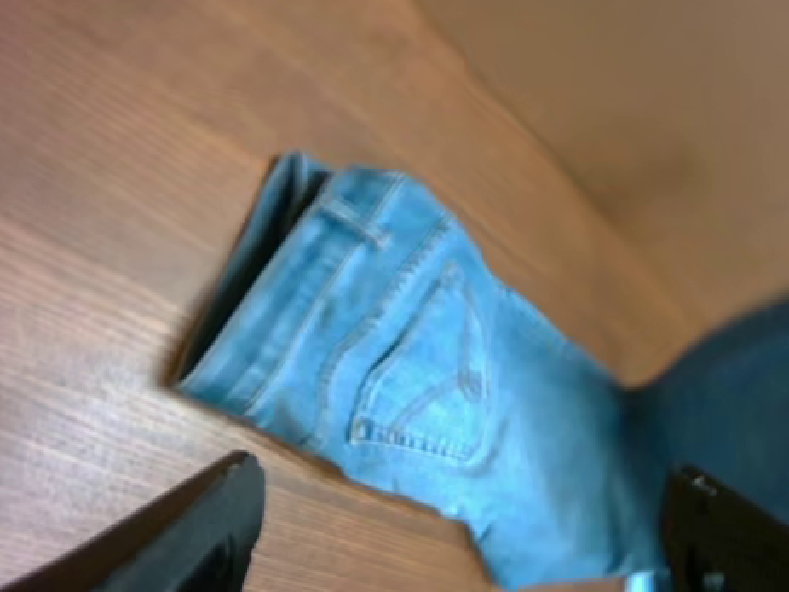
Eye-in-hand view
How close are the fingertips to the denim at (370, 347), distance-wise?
Around 11.2 in.
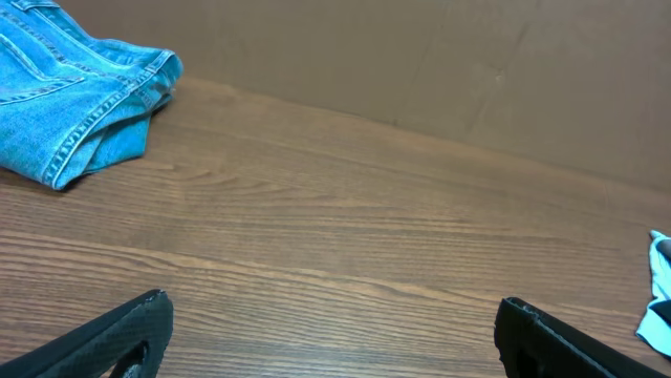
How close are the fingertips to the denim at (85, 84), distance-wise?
Around 15.1 in.
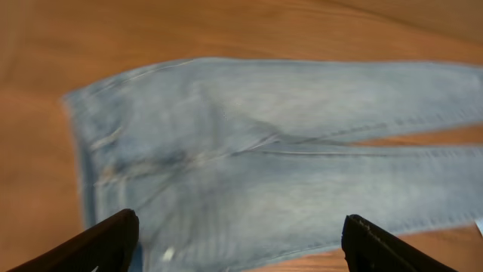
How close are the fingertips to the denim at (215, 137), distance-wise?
Around 15.9 in.
